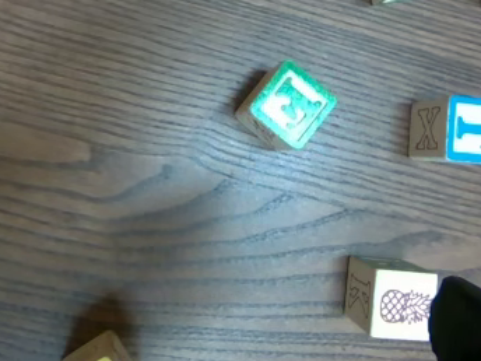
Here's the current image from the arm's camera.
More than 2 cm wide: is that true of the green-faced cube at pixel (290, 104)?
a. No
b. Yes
b.
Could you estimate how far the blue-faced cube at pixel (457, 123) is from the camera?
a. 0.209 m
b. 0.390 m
a.
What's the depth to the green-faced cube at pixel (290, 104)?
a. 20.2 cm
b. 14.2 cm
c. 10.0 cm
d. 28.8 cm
a.
